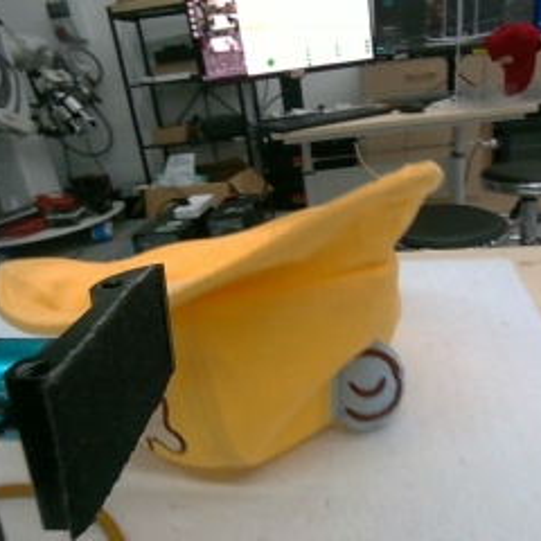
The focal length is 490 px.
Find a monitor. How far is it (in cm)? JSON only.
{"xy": [262, 39], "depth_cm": 166.5}
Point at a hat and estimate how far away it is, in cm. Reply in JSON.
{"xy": [515, 43], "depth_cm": 140.6}
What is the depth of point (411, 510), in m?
0.196
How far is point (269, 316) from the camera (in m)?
0.190
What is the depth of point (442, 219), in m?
1.247
